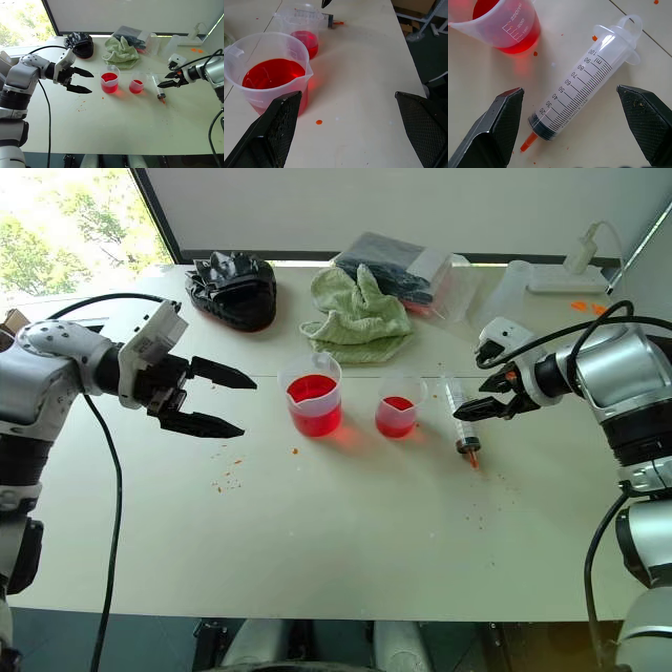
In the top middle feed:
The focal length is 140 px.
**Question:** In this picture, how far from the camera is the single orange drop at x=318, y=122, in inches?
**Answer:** 9.1 inches.

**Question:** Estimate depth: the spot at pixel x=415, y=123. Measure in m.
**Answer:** About 0.078 meters.

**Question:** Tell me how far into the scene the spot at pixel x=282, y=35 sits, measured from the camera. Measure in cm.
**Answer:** It's about 19.1 centimeters away.

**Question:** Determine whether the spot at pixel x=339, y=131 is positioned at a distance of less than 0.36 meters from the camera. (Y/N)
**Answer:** Y.

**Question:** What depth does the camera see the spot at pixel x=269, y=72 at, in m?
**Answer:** The camera is 0.225 meters from the spot at pixel x=269, y=72.

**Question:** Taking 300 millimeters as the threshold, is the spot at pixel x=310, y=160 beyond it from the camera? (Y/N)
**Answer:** N.

